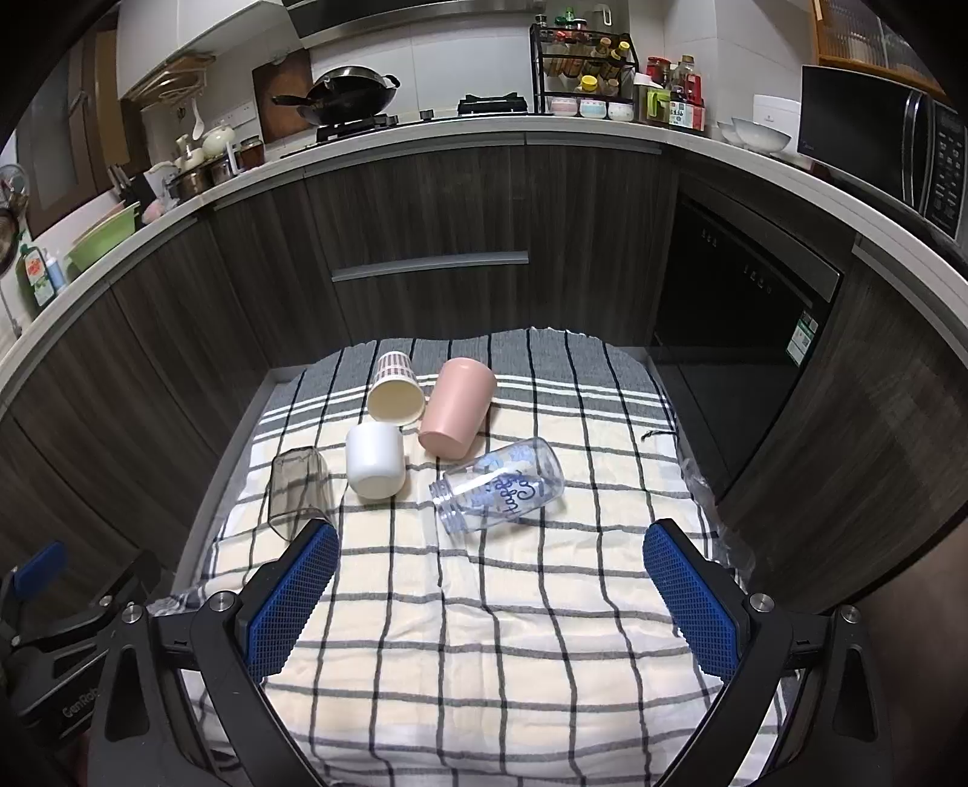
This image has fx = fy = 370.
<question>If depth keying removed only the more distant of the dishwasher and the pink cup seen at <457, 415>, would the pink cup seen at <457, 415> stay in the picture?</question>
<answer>yes</answer>
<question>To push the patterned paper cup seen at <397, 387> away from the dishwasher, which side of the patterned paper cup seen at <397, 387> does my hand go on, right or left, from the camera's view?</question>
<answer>right</answer>
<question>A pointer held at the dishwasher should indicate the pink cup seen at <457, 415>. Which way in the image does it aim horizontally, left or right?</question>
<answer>left</answer>
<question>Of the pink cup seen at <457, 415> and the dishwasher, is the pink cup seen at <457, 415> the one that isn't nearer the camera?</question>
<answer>no</answer>
